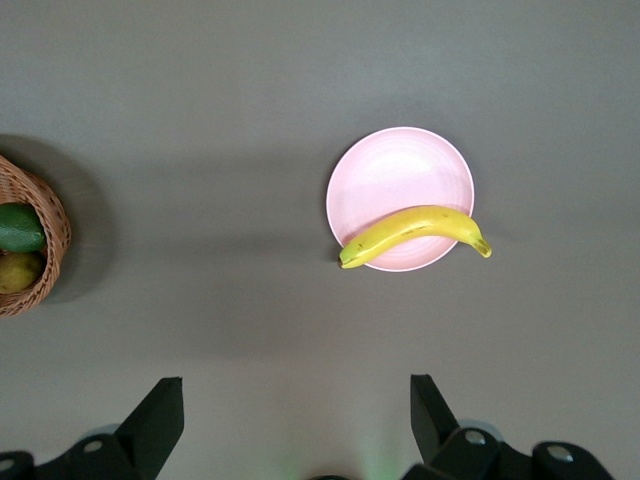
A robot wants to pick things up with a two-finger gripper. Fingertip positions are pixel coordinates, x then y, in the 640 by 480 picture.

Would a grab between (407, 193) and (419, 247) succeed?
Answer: Yes

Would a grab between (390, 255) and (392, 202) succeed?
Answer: Yes

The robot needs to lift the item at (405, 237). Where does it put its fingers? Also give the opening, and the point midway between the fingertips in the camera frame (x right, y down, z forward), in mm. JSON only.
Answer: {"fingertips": [[401, 202], [405, 244]], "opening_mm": 61, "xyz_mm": [112, -24, 534]}

